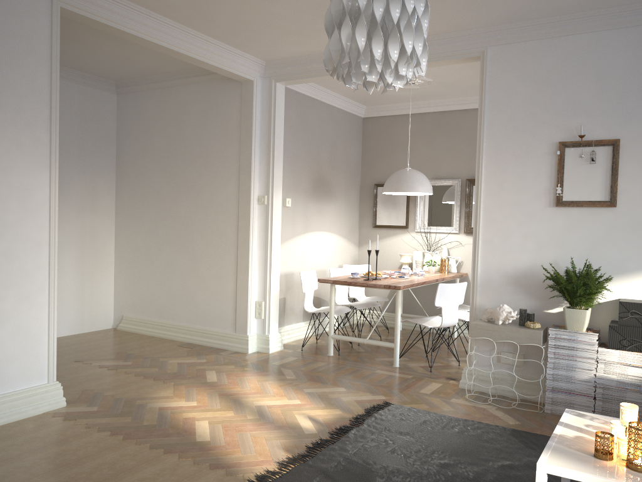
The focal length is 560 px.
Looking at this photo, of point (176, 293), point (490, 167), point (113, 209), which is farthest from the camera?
point (113, 209)

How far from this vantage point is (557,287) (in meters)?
3.74

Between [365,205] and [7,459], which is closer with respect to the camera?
[7,459]

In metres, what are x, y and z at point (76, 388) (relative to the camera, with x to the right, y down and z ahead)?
(-1.80, 1.02, 4.10)

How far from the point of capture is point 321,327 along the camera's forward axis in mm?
6510

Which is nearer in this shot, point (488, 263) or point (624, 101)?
point (624, 101)

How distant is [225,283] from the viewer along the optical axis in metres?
5.54

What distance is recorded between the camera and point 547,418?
376 centimetres

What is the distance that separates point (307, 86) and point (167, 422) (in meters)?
3.87

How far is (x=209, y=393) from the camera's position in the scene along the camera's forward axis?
4.09 metres

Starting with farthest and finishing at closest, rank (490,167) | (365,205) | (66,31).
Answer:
(365,205) > (66,31) > (490,167)

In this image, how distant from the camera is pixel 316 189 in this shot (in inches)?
250

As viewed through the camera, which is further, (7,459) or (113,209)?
(113,209)

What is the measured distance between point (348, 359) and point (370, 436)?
1936mm

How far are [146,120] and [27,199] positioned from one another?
9.34ft

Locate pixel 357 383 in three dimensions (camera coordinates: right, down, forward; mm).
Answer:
(295, 1070, 4466)

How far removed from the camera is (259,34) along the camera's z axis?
14.8 feet

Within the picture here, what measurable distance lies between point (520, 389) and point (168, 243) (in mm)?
3752

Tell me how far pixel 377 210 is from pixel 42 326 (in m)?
4.47

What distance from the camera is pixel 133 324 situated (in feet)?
20.4

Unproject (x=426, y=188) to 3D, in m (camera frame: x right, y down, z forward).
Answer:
(1.08, -0.63, 5.69)

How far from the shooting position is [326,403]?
392cm

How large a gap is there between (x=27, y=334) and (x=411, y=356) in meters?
3.41
